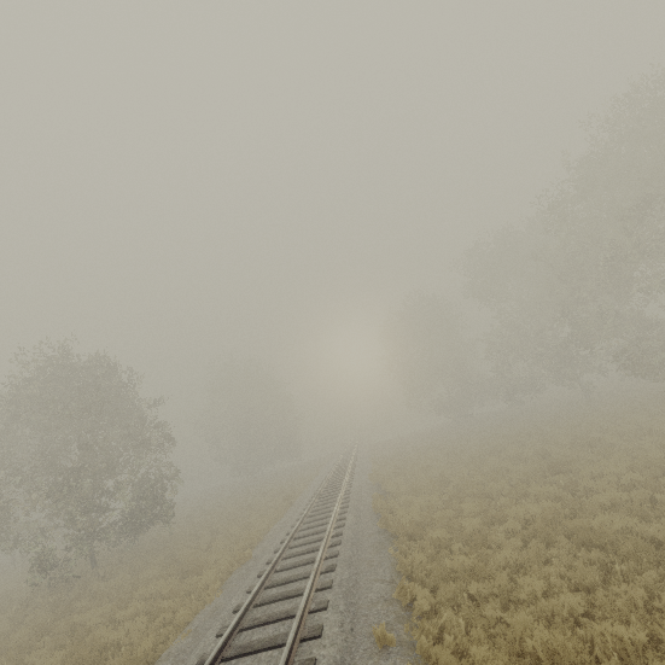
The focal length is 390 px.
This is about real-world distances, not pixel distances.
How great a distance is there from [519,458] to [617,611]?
14.4 meters

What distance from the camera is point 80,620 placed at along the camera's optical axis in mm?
13267

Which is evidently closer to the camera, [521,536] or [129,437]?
[521,536]

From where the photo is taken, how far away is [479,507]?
13366 millimetres

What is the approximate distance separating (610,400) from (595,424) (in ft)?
38.3

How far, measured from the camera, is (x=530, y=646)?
591 centimetres

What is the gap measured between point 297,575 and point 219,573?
5.42 metres

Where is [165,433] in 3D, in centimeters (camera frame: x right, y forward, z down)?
(-1106, 2509, 669)

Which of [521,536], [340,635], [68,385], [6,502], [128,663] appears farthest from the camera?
[68,385]

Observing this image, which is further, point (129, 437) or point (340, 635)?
point (129, 437)

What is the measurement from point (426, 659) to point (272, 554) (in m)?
8.27

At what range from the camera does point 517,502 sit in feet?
44.2

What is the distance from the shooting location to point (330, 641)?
715cm

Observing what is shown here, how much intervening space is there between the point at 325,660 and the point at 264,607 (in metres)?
3.32

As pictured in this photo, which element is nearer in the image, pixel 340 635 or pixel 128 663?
pixel 340 635

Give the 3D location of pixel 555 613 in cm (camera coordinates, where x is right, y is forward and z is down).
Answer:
(373, 691, 473)

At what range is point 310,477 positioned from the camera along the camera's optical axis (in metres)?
33.7

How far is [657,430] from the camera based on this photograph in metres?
16.9

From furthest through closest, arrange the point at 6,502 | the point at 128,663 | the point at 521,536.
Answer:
the point at 6,502 > the point at 521,536 > the point at 128,663

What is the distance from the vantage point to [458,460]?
80.1ft

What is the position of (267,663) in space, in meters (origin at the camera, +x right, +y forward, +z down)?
(-1.18, 6.96, 5.82)

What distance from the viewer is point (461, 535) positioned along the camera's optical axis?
448 inches
